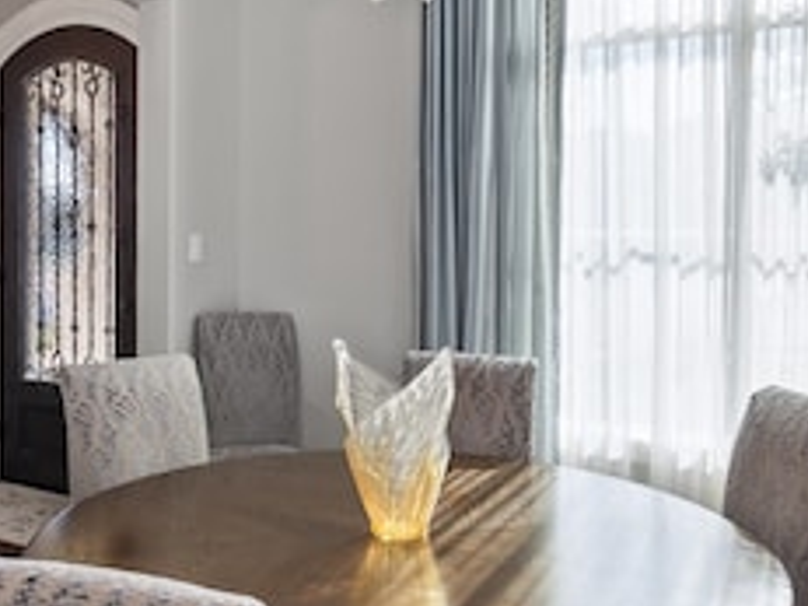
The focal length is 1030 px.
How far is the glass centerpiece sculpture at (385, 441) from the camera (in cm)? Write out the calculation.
Opposite edges: (336, 340), (420, 541)
Physical size ≈ 41.9 cm
Size in the image = sqrt((420 - 336)^2 + (541 - 340)^2) = 218 px
Distance from the camera = focal length * physical size / size in the image = 1030 * 41.9 / 218 = 198.0 cm
